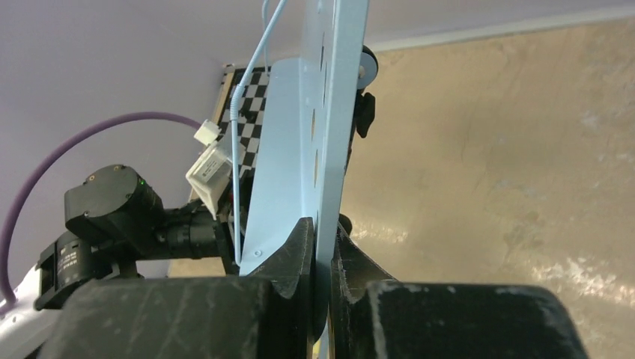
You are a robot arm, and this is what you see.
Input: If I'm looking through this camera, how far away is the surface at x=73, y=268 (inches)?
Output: About 12.3 in.
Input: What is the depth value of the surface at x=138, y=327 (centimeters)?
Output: Its depth is about 3.1 cm.
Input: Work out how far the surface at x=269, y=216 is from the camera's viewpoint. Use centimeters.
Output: 18.1 cm or so.
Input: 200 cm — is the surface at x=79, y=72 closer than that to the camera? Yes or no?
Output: yes
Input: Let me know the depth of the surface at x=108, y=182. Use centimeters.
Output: The depth is 29.7 cm.
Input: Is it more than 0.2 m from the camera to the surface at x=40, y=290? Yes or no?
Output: yes
